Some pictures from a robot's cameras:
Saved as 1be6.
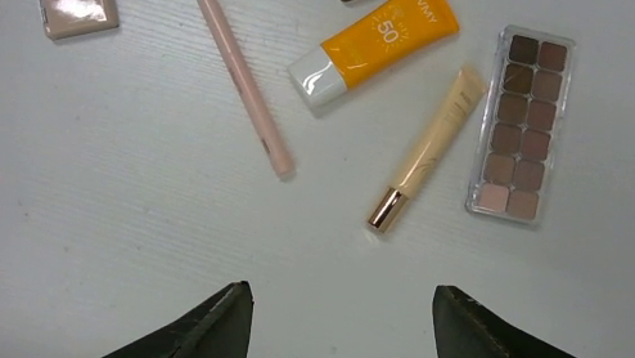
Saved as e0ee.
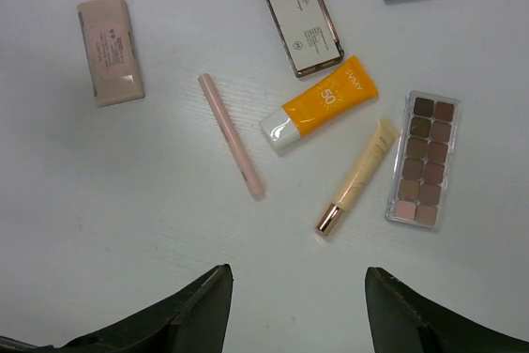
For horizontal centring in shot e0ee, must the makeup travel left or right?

Right.

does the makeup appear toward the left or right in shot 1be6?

Right.

